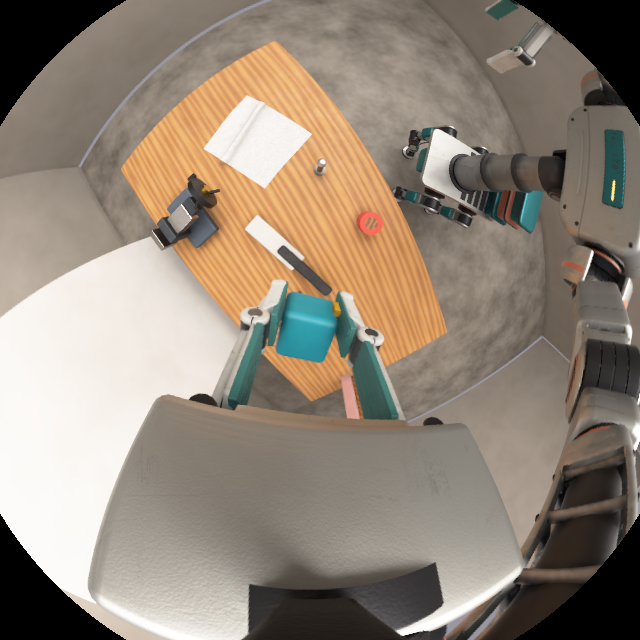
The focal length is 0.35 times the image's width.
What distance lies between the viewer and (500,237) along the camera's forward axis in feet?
4.572

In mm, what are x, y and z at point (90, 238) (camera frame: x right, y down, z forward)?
(-1686, -599, 955)

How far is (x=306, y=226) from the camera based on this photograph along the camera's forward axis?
0.637 m

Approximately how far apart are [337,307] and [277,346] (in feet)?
0.175

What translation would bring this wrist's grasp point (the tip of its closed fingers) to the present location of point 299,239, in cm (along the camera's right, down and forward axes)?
(-5.5, -23.7, 48.4)

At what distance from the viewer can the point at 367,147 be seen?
3.653 feet

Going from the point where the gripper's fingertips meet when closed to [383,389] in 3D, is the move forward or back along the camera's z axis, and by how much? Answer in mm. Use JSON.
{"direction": "back", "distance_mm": 79}

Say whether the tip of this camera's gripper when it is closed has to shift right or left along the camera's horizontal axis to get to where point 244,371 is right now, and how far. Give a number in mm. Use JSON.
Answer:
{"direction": "left", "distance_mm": 23}

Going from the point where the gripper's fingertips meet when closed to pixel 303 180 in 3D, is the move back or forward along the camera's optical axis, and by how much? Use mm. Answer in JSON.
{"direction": "forward", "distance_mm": 395}

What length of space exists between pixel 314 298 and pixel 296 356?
0.048m

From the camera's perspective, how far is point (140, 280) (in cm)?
58.1

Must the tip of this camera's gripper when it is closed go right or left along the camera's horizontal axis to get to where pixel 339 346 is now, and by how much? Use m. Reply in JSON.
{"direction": "right", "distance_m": 0.020}

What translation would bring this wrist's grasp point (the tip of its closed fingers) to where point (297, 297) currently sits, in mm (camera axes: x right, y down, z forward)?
(-10, -9, 0)

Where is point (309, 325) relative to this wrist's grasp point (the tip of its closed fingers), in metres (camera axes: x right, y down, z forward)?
(0.000, 0.012, -0.018)

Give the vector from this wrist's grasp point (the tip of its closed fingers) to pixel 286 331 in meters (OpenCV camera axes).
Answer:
(-0.016, 0.016, -0.016)

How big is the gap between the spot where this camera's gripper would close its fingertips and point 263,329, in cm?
6.0

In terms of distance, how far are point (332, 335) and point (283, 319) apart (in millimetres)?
36

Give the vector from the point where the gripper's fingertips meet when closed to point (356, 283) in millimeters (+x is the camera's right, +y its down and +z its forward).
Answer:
(128, -113, 564)

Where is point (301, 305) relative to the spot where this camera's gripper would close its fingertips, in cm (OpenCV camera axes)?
(-0.6, -0.2, -0.9)

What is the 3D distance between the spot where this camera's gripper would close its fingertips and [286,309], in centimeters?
2.4
